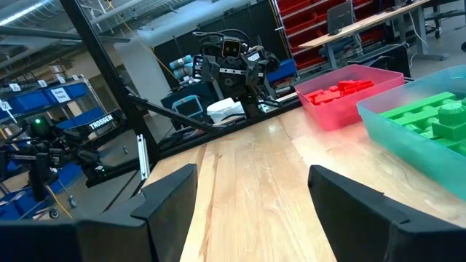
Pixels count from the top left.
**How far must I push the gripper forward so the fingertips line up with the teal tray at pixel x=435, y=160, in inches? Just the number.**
5.7

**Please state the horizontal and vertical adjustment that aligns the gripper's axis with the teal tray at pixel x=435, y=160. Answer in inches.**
right 8.8; down 2.8

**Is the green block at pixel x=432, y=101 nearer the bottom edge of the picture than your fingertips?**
No.

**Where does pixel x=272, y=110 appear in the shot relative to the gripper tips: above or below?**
Above.

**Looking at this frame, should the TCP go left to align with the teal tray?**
No.

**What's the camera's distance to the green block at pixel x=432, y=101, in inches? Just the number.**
15.5

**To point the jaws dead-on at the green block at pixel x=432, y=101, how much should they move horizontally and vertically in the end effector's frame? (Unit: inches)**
right 12.8; down 1.4

